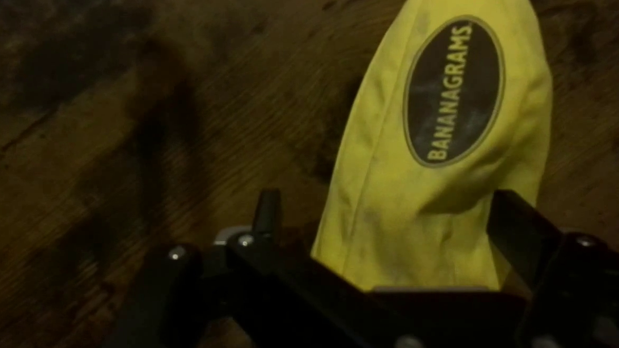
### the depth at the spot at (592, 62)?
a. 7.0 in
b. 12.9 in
a

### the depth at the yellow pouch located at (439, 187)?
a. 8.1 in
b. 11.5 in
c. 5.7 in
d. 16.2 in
c

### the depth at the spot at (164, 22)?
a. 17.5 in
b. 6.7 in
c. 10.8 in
b

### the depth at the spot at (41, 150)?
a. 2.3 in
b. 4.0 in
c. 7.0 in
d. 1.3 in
c

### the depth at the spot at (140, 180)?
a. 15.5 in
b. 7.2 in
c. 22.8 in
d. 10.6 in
b

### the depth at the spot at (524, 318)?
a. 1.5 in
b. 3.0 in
b

